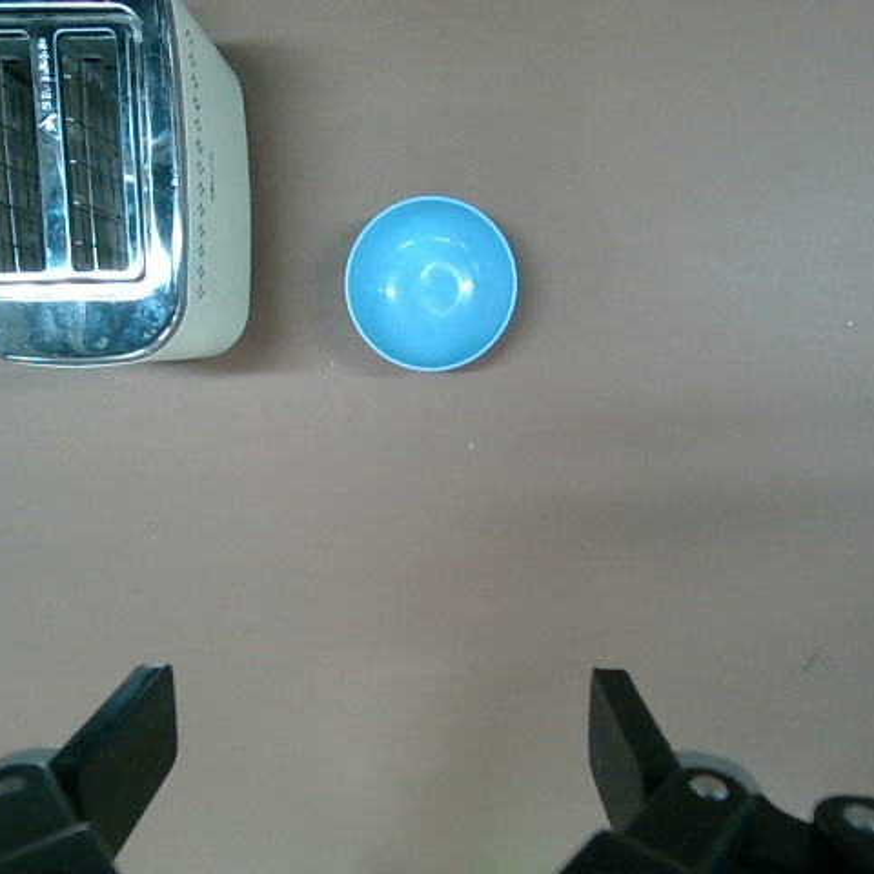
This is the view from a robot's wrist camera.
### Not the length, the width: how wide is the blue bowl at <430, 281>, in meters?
About 0.135 meters.

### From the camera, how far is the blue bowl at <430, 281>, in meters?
About 0.600 meters.

